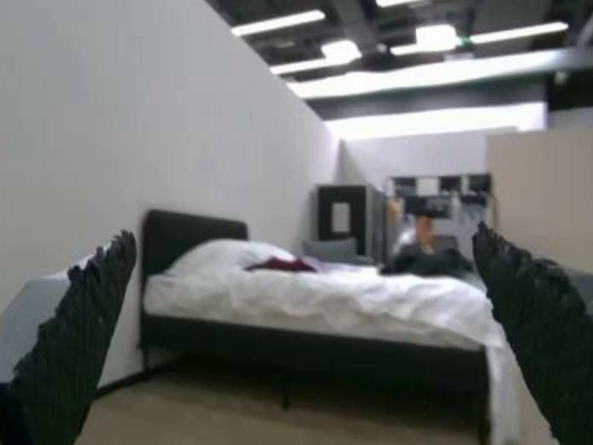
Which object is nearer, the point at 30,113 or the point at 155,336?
the point at 30,113

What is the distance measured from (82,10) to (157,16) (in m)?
0.700

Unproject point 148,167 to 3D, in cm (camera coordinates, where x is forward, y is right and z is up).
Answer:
(277.3, -100.2, 27.4)

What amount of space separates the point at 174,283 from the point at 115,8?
1314 millimetres

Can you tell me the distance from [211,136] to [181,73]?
51.6cm

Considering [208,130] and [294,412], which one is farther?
[208,130]

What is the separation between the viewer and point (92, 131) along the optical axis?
2.323 m

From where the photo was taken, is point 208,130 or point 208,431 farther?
point 208,130

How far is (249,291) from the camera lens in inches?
92.07

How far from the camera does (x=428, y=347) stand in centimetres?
198.1

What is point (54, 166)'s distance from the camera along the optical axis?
2.075m

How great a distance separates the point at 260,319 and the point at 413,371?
82.1 centimetres

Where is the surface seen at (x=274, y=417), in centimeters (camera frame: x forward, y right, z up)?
(213.1, -11.8, -75.8)

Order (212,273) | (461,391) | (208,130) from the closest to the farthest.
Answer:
(461,391)
(212,273)
(208,130)

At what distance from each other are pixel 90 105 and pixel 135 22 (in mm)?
628

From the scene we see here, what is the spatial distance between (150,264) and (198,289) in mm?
471

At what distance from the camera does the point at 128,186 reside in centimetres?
259.1

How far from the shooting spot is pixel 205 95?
3.499 metres

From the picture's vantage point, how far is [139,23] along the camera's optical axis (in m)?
2.741

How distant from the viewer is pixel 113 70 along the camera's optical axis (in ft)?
8.183

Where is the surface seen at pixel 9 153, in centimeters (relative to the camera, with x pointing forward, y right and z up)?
(185.5, -131.9, 23.9)

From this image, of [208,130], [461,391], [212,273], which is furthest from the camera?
[208,130]

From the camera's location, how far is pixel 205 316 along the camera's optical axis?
7.993ft
